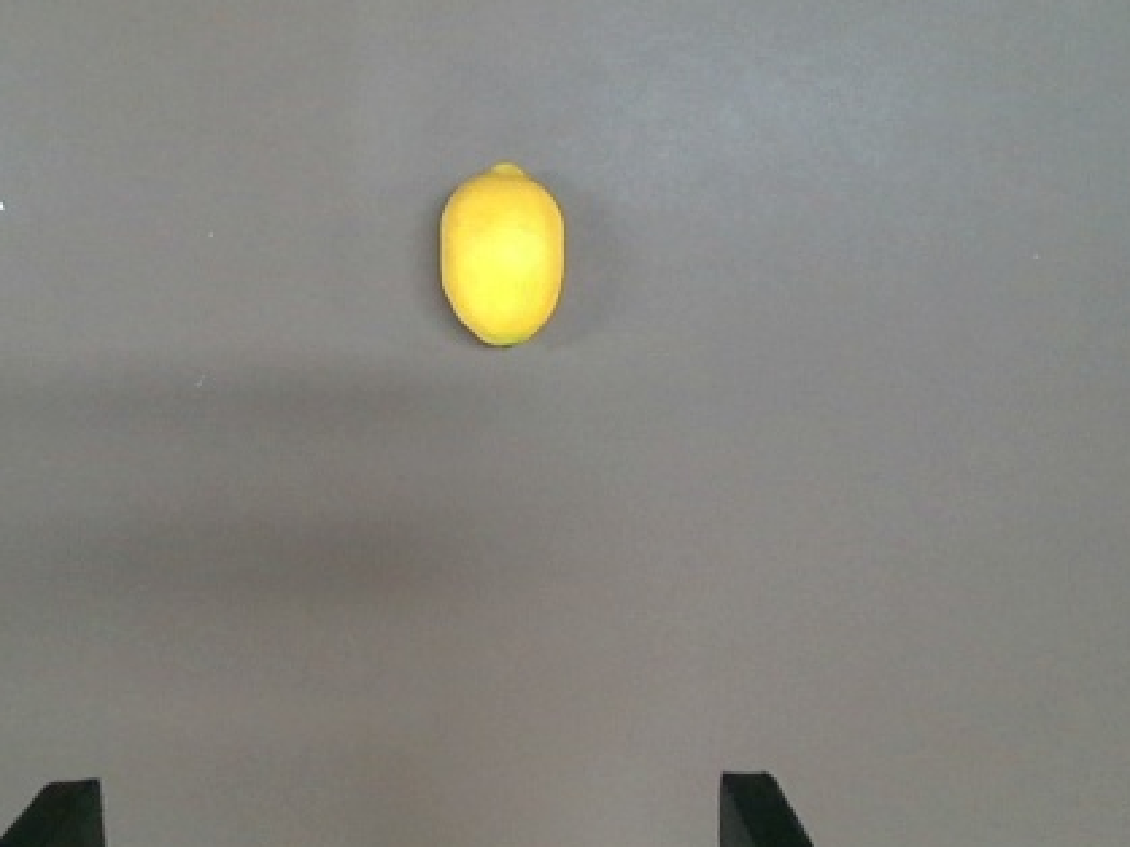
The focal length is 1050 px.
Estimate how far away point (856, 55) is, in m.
0.535
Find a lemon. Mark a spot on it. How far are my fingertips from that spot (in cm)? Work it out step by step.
Where the fingertips would meet: pixel (412, 794), depth ≈ 16.4 cm
Lemon: pixel (502, 227), depth ≈ 50.8 cm
Ahead = object depth − fingertip depth = 50.8 − 16.4 = 34.4 cm
Right of the fingertips ≈ 2.1 cm
Down from the fingertips ≈ -15.0 cm
Distance = √(ahead² + right² + down²) = √(34.4² + 2.1² + (-15.0)²) = 37.6 cm
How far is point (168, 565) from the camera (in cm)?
60.6
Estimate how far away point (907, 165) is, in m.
0.544
